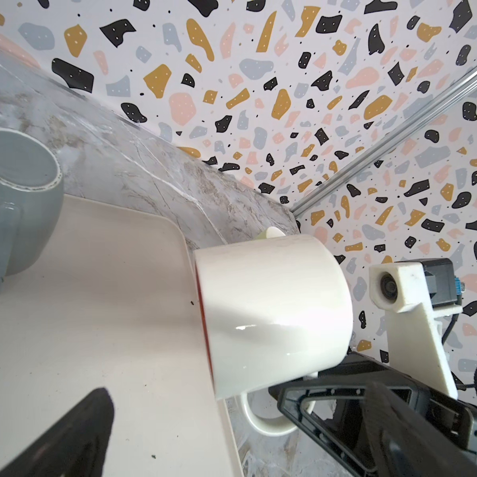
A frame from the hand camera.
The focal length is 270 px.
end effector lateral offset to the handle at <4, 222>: Left 160mm.
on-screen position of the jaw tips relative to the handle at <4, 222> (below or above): Below.
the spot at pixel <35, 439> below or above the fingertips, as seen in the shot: Below.
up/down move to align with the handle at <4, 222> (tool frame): Up 21mm.
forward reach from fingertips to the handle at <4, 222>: 107mm.
